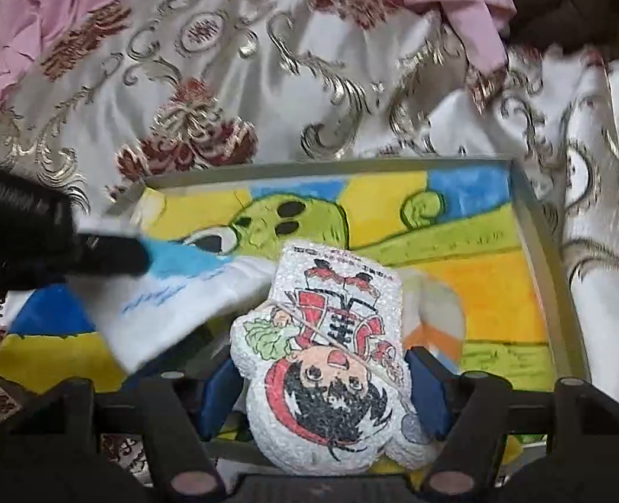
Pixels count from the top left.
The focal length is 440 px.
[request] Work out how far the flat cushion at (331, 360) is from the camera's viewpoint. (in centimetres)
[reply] 11.4 centimetres
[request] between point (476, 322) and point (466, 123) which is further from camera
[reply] point (466, 123)
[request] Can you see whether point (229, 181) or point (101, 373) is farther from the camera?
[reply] point (229, 181)
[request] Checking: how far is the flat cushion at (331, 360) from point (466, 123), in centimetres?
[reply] 31.7 centimetres
